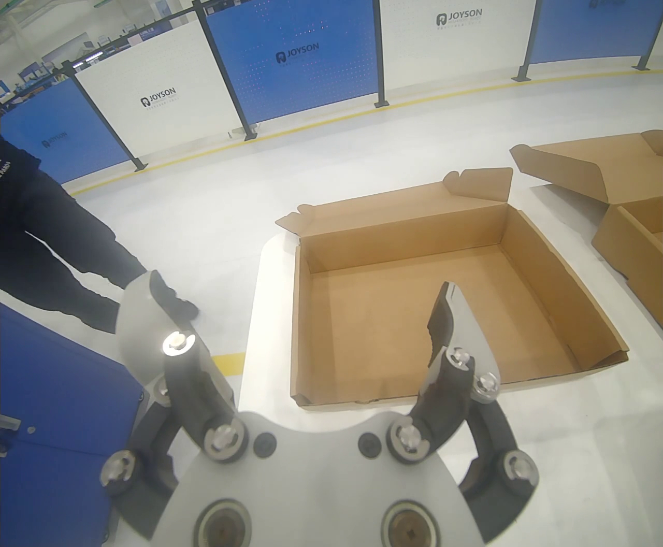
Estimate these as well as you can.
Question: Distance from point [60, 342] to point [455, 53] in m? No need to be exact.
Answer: Approx. 3.7 m

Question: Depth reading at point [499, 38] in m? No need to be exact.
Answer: Approx. 2.2 m

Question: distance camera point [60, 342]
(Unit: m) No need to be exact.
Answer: Approx. 0.9 m

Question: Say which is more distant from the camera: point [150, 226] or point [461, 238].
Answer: Point [150, 226]

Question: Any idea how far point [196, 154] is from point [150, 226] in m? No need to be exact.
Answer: Approx. 1.3 m

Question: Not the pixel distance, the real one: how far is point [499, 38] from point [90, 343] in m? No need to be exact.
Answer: Approx. 4.3 m

